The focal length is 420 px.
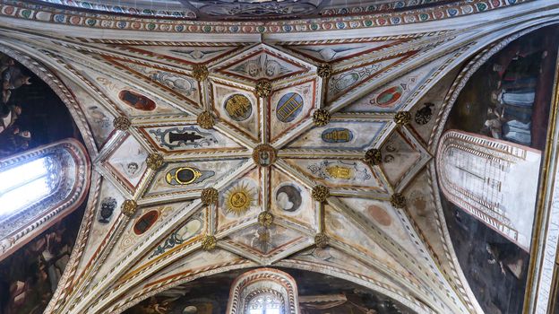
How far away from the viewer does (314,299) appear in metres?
10.1

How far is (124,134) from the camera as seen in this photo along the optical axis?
33.9 feet

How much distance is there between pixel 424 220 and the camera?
10.6 meters

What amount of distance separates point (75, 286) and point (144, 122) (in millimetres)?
4050

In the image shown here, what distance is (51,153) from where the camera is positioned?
9.14 meters

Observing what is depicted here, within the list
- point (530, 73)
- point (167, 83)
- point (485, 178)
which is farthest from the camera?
point (167, 83)

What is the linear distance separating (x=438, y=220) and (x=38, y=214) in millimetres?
8955

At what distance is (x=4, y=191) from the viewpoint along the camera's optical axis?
802 cm

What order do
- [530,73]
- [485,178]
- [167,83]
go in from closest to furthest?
1. [530,73]
2. [485,178]
3. [167,83]

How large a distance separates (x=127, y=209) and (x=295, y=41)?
577cm

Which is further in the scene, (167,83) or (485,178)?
(167,83)

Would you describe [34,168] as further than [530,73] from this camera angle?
Yes

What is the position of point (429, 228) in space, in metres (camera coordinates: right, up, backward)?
(3.73, -1.77, -10.41)

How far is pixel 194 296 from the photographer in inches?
403

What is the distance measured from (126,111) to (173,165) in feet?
6.25

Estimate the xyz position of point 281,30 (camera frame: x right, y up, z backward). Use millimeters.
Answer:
(48, 2715, -9047)

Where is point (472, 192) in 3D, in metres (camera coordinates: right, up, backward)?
(3.94, -0.72, -8.55)

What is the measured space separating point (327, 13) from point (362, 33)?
0.86 metres

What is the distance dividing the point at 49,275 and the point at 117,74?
4480 mm

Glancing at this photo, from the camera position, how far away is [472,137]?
8391mm

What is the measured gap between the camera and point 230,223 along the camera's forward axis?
38.3ft

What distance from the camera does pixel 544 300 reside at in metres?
6.27

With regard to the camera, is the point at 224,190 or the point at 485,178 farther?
the point at 224,190
